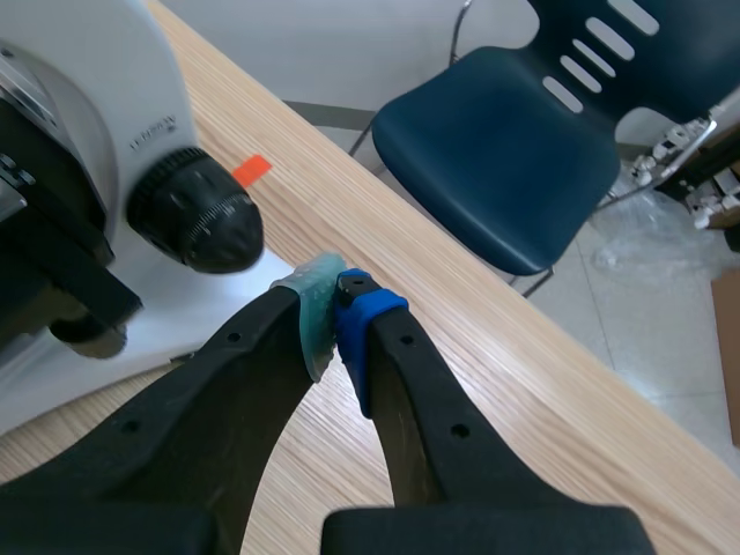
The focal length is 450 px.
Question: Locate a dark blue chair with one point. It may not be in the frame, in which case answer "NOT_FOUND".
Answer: (522, 126)

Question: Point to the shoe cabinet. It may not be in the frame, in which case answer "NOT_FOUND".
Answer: NOT_FOUND

